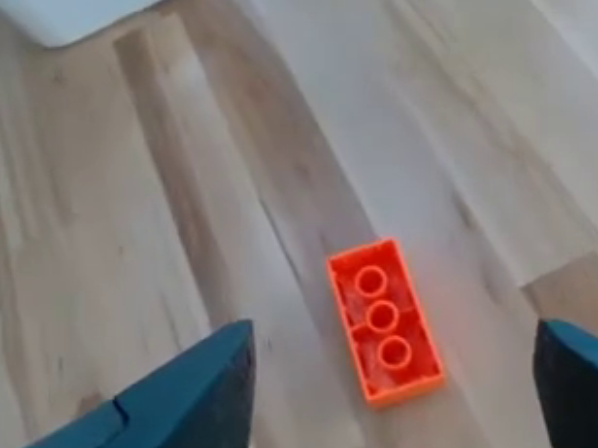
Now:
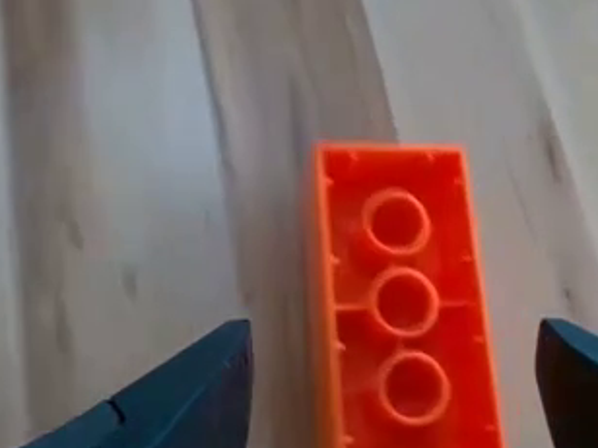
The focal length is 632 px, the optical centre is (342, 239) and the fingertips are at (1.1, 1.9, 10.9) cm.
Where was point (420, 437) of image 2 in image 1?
[402, 374]
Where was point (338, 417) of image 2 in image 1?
[360, 373]
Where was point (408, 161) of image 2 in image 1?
[370, 252]
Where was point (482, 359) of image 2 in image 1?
[422, 330]
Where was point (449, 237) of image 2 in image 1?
[396, 281]
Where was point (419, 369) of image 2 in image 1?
[395, 344]
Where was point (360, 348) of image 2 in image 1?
[365, 342]
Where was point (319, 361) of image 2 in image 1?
[350, 354]
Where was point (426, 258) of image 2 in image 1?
[388, 294]
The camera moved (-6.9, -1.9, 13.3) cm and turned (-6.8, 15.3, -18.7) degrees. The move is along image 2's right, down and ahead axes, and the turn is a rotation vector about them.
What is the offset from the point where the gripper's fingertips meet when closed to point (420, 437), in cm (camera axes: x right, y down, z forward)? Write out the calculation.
In image 1: (402, 374)
Lens distortion: small
Without the rotation = (402, 374) rotated by (6.8, -15.3, 18.7) degrees = (201, 284)
Shift in x = 201 − 420 = -219 px
Pixels from centre = 201 − 342 = -141 px
Depth = (focal length × move right − pixels from centre × move ahead) ÷ shift = (632 × (-6.9) − (-141) × 13.3) ÷ (-219) = (-4360.8 − (-1875.3)) ÷ (-219) = -2485.5 ÷ (-219) = 11.3 cm
Right of the camera = (x − centre x) × depth ÷ focal length = (420 − 342) × 11.3 ÷ 632 = 1.4 cm
Down from the camera = (y − centre y) × depth ÷ focal length = (437 − 239) × 11.3 ÷ 632 = 3.5 cm
From the fingertips = (right, down, depth) − fingertips = (1.4, 3.5, 11.3) − (1.1, 1.9, 10.9) = (0.3, 1.6, 0.4) cm
Between the fingers? maybe
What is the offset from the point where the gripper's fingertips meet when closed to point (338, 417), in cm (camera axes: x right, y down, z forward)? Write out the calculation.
In image 1: (360, 373)
Lens distortion: small
Without the rotation = (360, 373) rotated by (6.8, -15.3, 18.7) degrees = (159, 271)
Shift in x = 159 − 338 = -179 px
Pixels from centre = 159 − 342 = -183 px
Depth = (focal length × move right − pixels from centre × move ahead) ÷ shift = (632 × (-6.9) − (-183) × 13.3) ÷ (-179) = (-4360.8 − (-2433.9)) ÷ (-179) = -1926.9 ÷ (-179) = 10.8 cm
Right of the camera = (x − centre x) × depth ÷ focal length = (338 − 342) × 10.8 ÷ 632 = -0.1 cm
Down from the camera = (y − centre y) × depth ÷ focal length = (417 − 239) × 10.8 ÷ 632 = 3.0 cm
From the fingertips = (right, down, depth) − fingertips = (-0.1, 3.0, 10.8) − (1.1, 1.9, 10.9) = (-1.2, 1.1, -0.1) cm
Between the fingers? maybe
